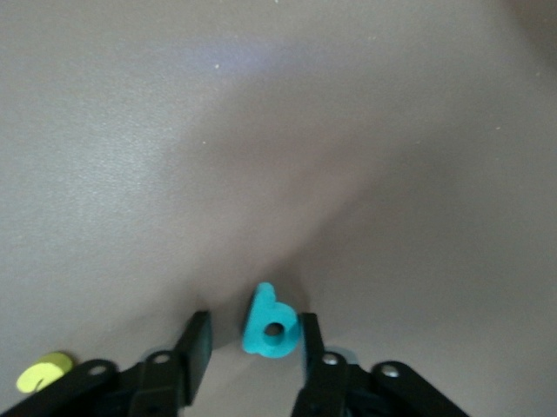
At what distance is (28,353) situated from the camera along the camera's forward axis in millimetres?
156

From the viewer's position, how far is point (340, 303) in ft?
0.528

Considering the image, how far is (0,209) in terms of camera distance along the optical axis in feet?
0.468

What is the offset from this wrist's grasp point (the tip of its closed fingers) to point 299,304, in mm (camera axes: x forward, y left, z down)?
(-4, -20, -15)

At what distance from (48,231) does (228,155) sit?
8.5 centimetres

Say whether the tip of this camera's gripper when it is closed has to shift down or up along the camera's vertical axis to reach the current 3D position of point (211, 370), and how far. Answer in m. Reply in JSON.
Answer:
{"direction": "down", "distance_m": 0.019}

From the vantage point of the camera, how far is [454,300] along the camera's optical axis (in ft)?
0.540

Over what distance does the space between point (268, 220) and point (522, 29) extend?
136 mm

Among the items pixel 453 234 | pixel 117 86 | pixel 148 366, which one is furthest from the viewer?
pixel 453 234

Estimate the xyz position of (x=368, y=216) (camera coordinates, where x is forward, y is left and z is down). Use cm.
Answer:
(15.4, -4.0, 0.3)

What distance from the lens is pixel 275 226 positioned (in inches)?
5.97

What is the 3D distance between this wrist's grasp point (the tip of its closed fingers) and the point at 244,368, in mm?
19

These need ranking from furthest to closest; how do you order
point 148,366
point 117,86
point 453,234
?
point 453,234, point 117,86, point 148,366

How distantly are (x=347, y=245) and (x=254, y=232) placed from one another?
0.043 m

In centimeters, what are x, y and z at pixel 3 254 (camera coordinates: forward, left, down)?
(14.6, 12.2, 2.0)

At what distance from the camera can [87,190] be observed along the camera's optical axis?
143 millimetres

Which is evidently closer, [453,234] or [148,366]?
[148,366]

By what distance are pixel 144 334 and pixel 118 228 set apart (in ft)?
0.172

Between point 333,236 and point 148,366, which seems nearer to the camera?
point 148,366

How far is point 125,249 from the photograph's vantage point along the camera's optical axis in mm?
149

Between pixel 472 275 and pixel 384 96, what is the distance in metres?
0.096

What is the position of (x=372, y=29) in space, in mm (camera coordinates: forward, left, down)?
(139, -38, -75)

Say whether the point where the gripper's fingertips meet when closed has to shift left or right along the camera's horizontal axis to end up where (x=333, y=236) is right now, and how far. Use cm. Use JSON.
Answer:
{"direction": "right", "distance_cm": 3.5}

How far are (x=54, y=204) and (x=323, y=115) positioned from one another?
0.122 metres

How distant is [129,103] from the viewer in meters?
0.138

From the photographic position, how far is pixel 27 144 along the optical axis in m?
0.138
